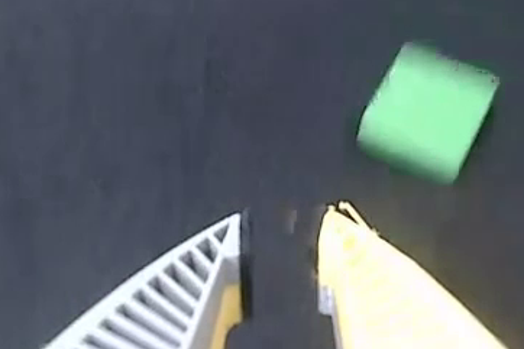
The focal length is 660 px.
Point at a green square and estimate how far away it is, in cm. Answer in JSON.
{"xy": [427, 113], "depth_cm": 21.6}
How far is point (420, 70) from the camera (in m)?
0.225
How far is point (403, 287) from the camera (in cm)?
10.8
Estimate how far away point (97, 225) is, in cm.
21.4
